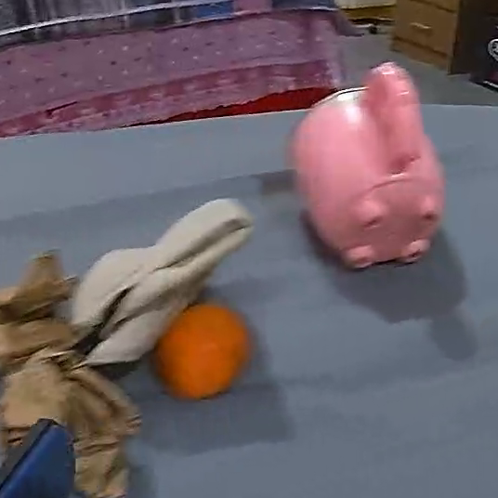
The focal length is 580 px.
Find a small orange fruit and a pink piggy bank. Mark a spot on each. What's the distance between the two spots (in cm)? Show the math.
Small orange fruit: pixel (203, 349), depth ≈ 21.9 cm
Pink piggy bank: pixel (369, 174), depth ≈ 26.7 cm
Difference across the image ≈ 10.2 cm
Depth difference = 26.7 - 21.9 = 4.8 cm
Straight-line distance = √(difference across the image² + depth difference²) = √(10.2² + 4.8²) = 11.3 cm
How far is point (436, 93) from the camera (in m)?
2.066
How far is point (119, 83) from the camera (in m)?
1.042
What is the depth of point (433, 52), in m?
2.316
